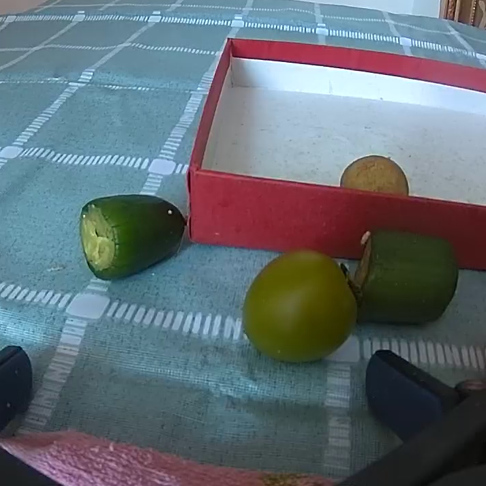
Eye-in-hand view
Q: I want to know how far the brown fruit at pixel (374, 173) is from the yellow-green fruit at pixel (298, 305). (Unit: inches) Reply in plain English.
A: The distance of the brown fruit at pixel (374, 173) from the yellow-green fruit at pixel (298, 305) is about 3 in.
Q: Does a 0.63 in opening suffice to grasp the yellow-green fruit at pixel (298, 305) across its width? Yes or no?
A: no
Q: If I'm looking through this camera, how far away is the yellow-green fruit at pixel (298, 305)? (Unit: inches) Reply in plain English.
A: The camera sees the yellow-green fruit at pixel (298, 305) at a depth of 6 in.
